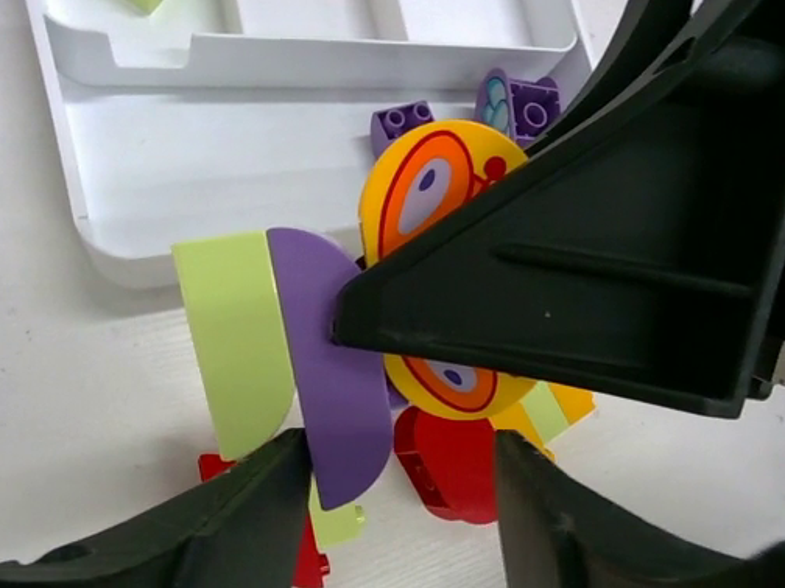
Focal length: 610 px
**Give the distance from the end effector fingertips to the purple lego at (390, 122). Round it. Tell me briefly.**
Estimated at 20 cm.

